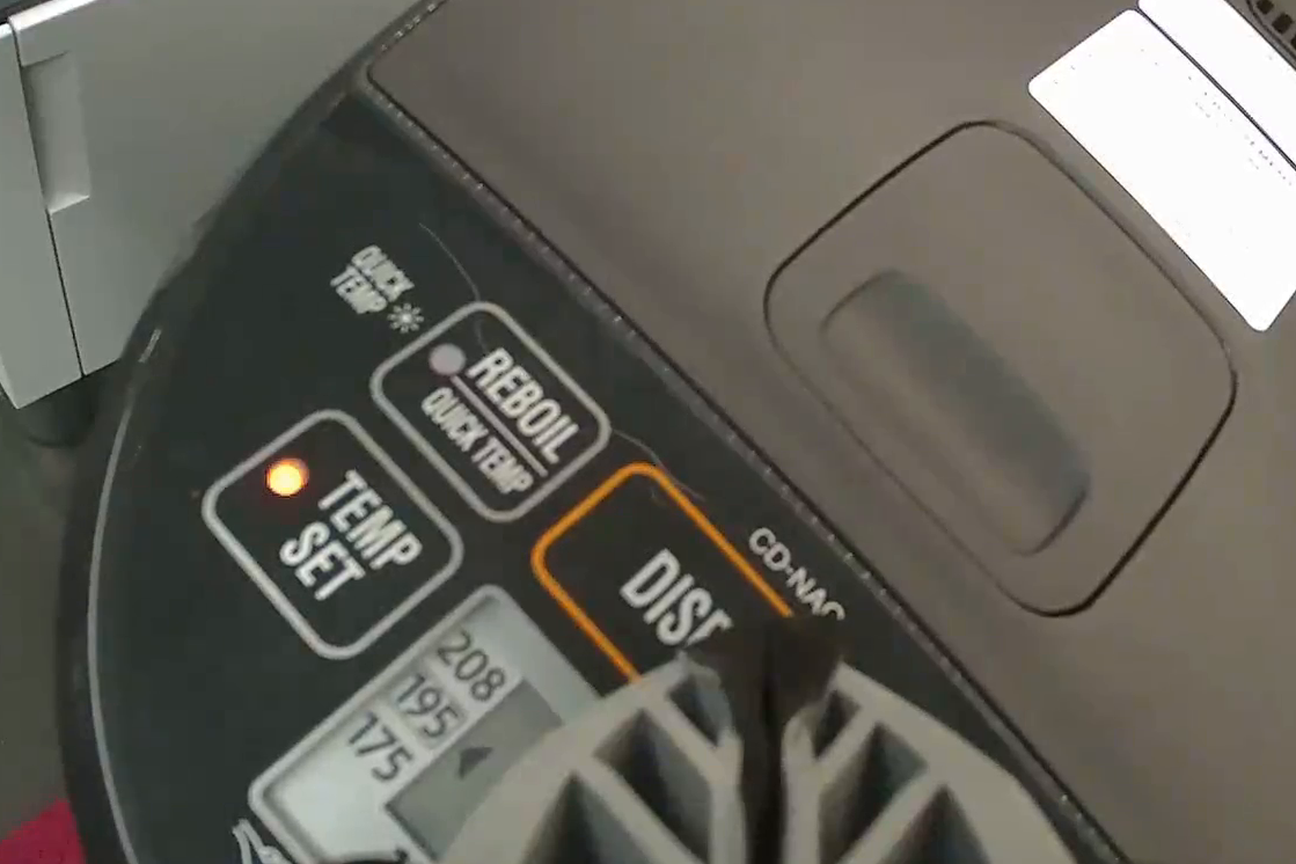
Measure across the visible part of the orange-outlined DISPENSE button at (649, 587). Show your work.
True size ≈ 1.8 cm
Endpoints: (593, 640), (714, 527)
Apparent size = sqrt((714 - 593)^2 + (640 - 527)^2) = 166 px
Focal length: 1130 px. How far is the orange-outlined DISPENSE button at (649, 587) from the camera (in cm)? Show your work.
Depth = focal length * true size / apparent size = 1130 * 1.8 / 166 = 12.3 cm
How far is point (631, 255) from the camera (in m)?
0.137
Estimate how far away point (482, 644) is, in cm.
11.3
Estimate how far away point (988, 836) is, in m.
0.083
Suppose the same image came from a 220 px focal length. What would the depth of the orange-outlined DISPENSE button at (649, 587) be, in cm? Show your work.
Depth = focal length * true size / apparent size = 220 * 1.8 / 166 = 2.4 cm
